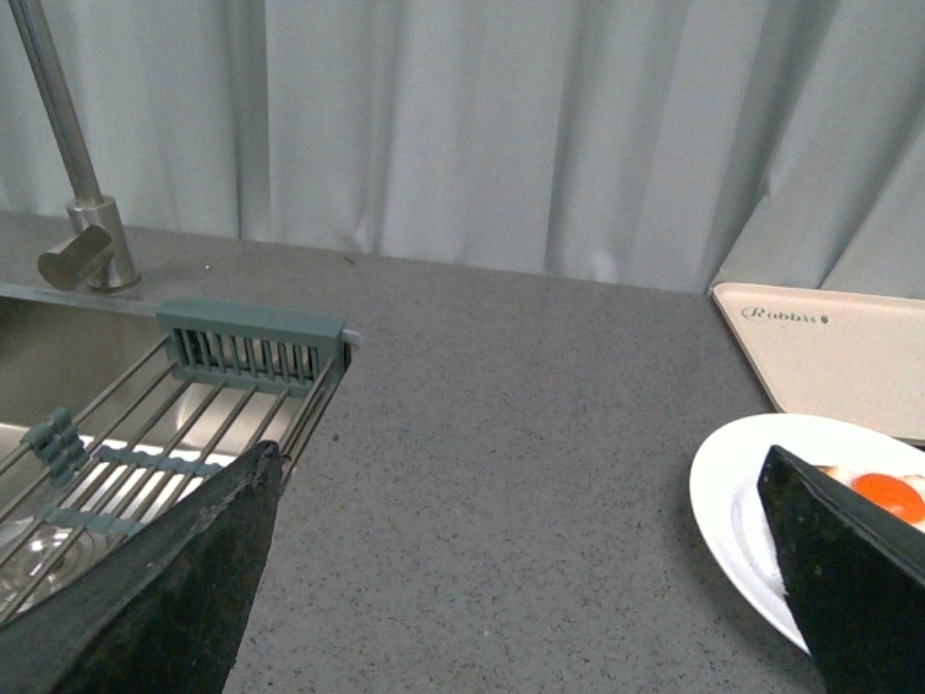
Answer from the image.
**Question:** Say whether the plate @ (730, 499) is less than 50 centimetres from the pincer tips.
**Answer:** Yes

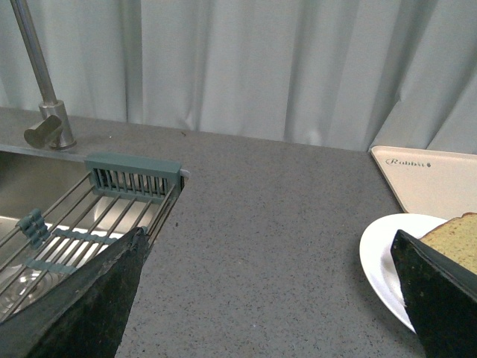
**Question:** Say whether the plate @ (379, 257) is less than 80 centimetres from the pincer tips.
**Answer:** Yes

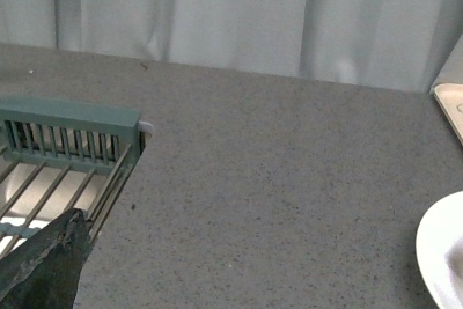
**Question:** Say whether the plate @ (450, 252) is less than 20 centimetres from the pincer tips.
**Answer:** No

